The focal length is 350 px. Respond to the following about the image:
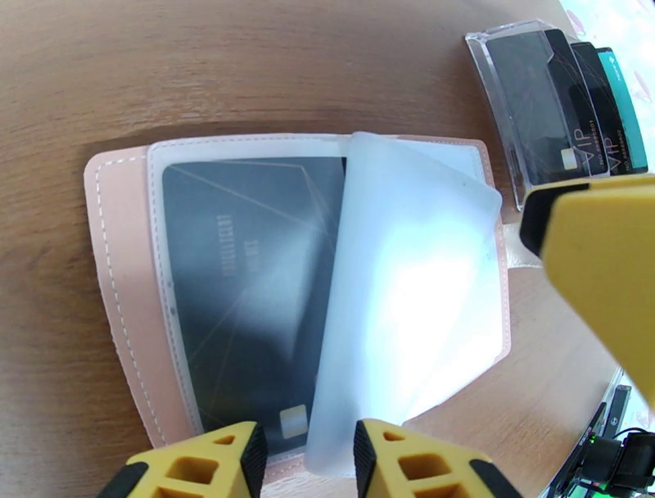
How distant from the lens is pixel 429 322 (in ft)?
0.356

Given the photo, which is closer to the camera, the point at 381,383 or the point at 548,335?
the point at 381,383

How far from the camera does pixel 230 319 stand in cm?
8.4

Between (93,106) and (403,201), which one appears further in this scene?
(403,201)

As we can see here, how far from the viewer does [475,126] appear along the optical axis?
138 millimetres

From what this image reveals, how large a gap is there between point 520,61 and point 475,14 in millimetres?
51

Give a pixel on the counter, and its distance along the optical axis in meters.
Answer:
(246,65), 0.090 meters

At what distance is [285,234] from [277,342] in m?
0.029

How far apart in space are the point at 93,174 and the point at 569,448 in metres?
0.426

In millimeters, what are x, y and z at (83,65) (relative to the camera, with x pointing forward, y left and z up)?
(67, 65, 54)

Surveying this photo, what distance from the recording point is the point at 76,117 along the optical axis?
6.8 centimetres

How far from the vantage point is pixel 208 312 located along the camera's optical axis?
0.082 m

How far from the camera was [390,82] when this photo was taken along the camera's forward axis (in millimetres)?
114

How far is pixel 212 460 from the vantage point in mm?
62

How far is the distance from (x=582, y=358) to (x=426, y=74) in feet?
0.880

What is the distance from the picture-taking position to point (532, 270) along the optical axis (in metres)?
0.160

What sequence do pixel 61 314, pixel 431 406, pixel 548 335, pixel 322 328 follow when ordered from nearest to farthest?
pixel 61 314 < pixel 322 328 < pixel 431 406 < pixel 548 335

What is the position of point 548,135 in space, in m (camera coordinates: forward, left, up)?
(0.132, -0.117, 0.061)
